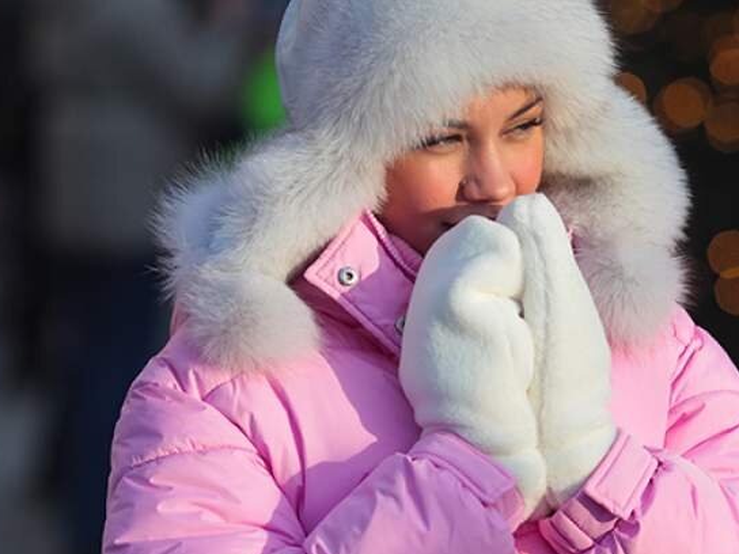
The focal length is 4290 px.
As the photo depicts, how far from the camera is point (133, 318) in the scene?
1301 cm

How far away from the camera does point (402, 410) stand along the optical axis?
4.82 meters

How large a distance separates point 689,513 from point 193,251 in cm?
75

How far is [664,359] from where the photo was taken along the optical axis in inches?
198

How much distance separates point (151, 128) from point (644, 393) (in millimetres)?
8382

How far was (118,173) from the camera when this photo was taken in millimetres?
13096

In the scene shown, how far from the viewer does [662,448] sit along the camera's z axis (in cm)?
488

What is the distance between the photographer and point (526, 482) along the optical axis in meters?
4.57

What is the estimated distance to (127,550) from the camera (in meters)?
4.60

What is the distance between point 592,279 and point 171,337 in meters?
0.50

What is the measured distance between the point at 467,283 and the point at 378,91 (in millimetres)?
420

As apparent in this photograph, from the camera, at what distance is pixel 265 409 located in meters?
4.72

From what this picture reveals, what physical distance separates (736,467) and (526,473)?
1.62ft

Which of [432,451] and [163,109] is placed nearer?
[432,451]

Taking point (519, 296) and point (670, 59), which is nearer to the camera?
point (519, 296)

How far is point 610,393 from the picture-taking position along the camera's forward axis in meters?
4.71

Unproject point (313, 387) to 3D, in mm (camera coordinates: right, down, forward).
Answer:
(-63, 123, 4774)

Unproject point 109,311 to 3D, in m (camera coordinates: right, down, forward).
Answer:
(-0.79, 0.11, 13.04)

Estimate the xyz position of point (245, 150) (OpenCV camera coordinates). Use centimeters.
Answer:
(-15, -15, 521)

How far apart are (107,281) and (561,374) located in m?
8.59
